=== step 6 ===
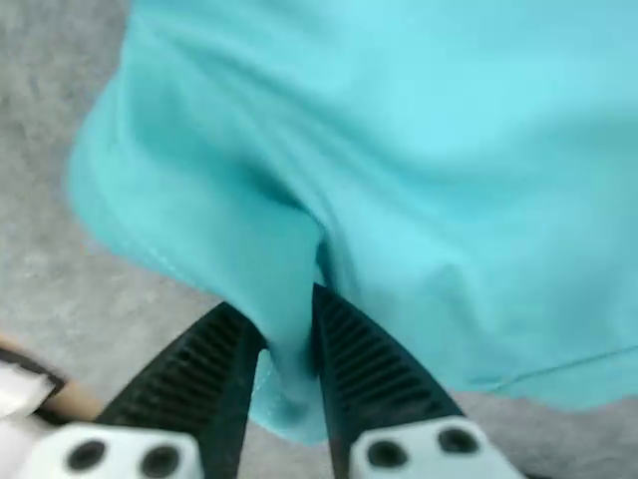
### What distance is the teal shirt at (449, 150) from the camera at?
12.1 cm

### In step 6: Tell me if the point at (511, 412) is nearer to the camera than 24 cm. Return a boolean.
true

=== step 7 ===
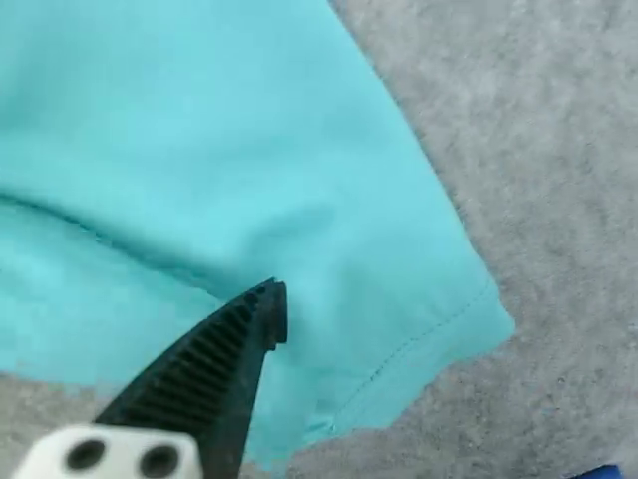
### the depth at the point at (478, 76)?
16.0 cm

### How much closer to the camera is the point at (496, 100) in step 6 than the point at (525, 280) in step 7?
7.5 cm

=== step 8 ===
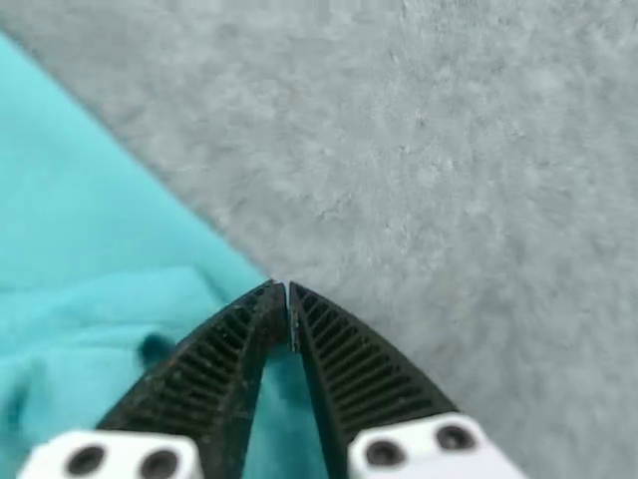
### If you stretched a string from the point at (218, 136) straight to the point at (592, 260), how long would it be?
14.9 cm

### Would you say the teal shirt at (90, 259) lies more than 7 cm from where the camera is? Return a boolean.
true

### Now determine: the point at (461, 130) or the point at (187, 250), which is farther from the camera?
the point at (461, 130)

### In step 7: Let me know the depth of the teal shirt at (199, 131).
14.5 cm

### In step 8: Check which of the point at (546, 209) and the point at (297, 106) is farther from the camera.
the point at (546, 209)

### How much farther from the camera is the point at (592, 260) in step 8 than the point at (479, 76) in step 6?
6.7 cm

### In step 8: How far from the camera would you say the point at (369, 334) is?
10.8 cm

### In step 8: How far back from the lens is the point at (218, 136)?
13.9 cm

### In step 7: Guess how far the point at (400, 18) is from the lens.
15.1 cm

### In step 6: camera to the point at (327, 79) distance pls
11.7 cm

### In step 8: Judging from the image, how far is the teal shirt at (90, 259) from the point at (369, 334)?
7.9 cm

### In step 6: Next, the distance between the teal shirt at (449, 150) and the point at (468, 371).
8.3 cm

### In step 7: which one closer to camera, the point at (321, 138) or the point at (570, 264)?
the point at (321, 138)

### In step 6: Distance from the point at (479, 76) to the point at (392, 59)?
2.2 cm

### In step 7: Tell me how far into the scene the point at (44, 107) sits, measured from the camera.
13.8 cm

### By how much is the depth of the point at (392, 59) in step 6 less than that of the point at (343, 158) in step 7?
4.1 cm

